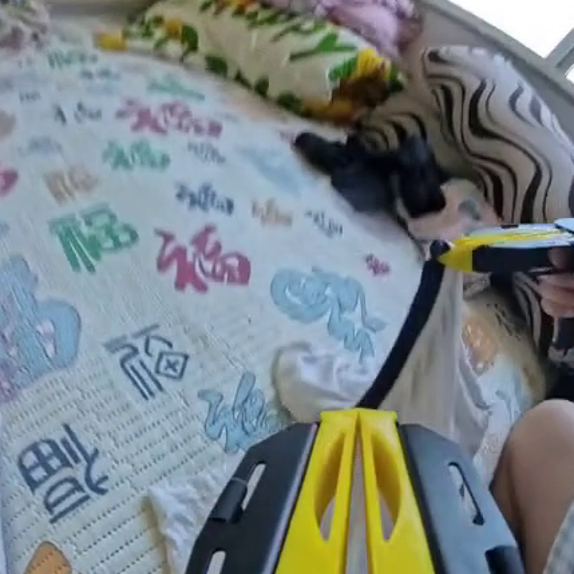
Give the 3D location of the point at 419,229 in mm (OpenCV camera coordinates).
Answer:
(321, -155, 917)

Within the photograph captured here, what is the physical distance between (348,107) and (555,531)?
1.440m

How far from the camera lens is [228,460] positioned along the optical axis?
0.353 meters

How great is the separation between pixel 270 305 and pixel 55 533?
1.263ft

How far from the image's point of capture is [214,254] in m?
0.574

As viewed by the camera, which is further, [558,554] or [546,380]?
[546,380]

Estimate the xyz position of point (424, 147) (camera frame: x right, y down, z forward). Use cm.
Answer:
(32.8, -37.0, 91.4)

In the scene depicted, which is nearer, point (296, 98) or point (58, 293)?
point (58, 293)

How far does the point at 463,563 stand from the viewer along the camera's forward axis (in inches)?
2.11

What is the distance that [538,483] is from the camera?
1.438 feet

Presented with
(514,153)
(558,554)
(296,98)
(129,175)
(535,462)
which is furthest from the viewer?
(296,98)

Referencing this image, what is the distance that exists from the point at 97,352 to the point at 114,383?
44 millimetres

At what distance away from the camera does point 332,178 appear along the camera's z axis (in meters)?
0.945

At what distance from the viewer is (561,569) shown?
11.99 inches

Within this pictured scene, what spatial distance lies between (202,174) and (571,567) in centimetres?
88.6

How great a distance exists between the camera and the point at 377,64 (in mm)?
1299

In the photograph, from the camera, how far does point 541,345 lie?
779mm

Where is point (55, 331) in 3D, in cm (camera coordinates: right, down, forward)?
(-26.3, 3.2, 39.4)

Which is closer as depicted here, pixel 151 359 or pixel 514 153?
pixel 151 359

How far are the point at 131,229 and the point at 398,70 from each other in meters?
1.337

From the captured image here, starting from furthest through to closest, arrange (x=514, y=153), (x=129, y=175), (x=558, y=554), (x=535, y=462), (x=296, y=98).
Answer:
(x=296, y=98) → (x=514, y=153) → (x=129, y=175) → (x=535, y=462) → (x=558, y=554)

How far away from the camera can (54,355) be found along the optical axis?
0.372 metres

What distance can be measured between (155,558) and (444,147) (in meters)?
1.320
